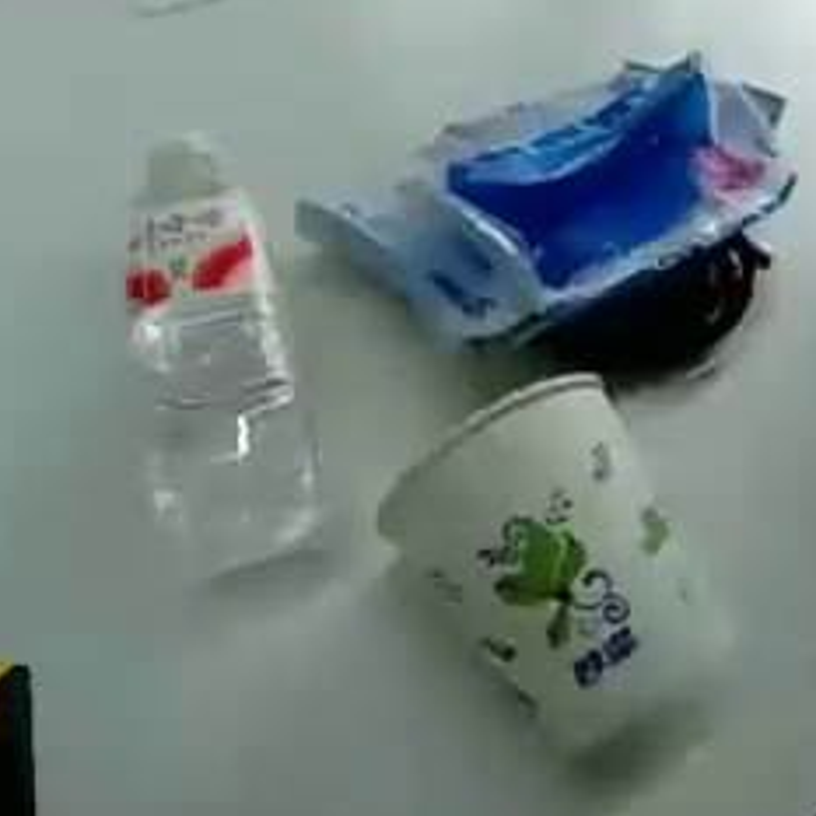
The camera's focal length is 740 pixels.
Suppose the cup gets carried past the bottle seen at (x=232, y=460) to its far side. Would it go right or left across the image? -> Left.
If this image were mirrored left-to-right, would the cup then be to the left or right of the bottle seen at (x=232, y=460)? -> Left.
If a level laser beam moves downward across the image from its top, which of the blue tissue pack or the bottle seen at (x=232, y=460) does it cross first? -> The blue tissue pack.
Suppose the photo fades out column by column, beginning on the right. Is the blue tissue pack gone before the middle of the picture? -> Yes.
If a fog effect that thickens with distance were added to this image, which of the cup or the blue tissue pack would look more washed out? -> The blue tissue pack.
